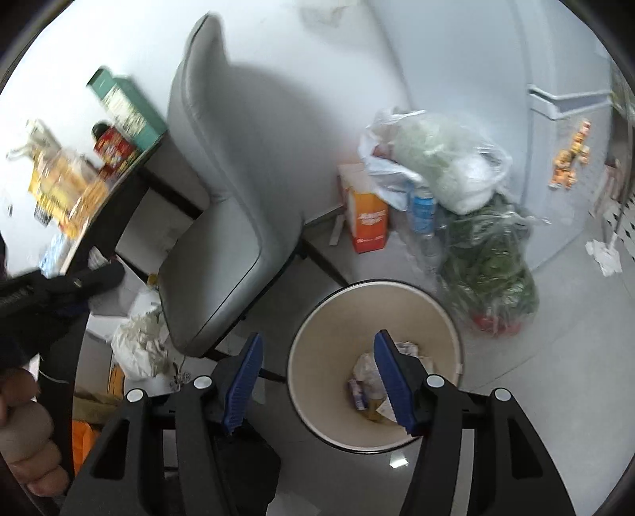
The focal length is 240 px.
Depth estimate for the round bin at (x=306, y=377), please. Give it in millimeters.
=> Approximately 352 millimeters
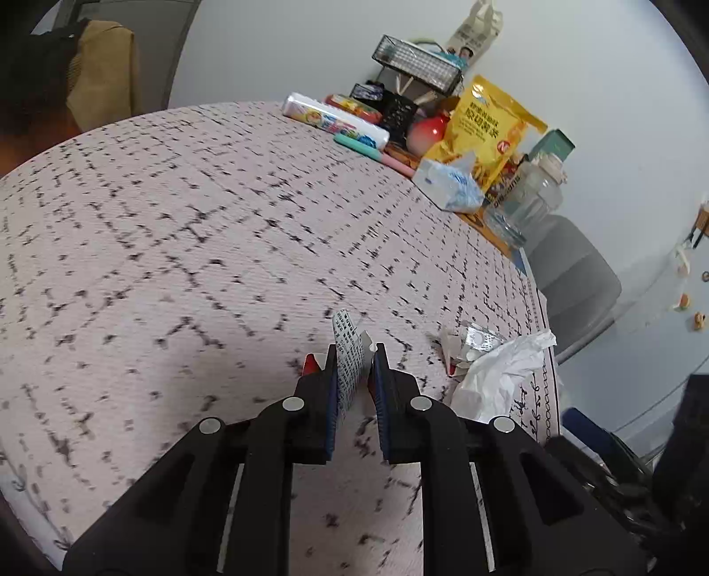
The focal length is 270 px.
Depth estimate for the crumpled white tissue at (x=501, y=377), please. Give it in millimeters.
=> Approximately 160 millimeters
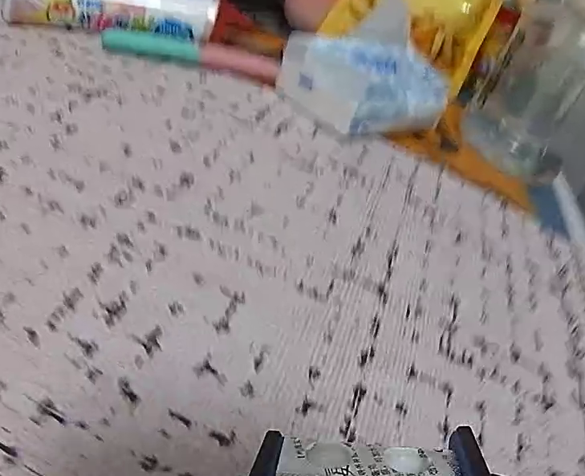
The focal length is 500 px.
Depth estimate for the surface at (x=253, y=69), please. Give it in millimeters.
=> Approximately 407 millimeters
